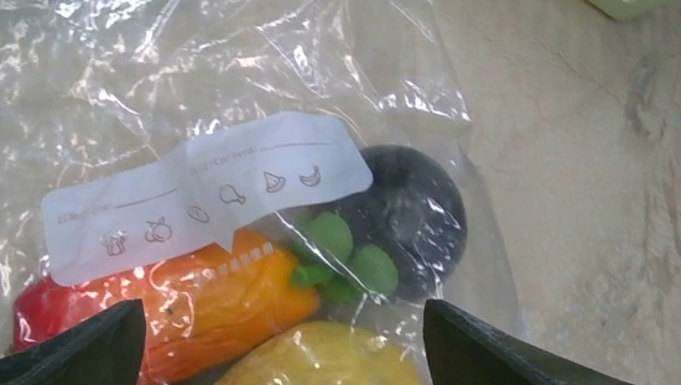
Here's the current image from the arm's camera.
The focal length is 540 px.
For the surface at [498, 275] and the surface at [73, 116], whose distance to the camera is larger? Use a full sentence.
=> Given the surface at [498, 275] and the surface at [73, 116], the farther one from the lens is the surface at [498, 275].
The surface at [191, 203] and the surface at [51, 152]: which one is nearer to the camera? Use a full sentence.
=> In this photo, of the surface at [191, 203] and the surface at [51, 152], the one closer to the camera is the surface at [191, 203].
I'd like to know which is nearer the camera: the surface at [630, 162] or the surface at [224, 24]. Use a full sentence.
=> Of the surface at [224, 24] and the surface at [630, 162], the one nearer the lens is the surface at [224, 24].
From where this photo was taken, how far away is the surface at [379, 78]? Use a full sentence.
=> The z-distance from the camera to the surface at [379, 78] is 27 cm.
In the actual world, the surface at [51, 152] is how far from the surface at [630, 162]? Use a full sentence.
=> The vector from the surface at [51, 152] to the surface at [630, 162] has a length of 29 cm.
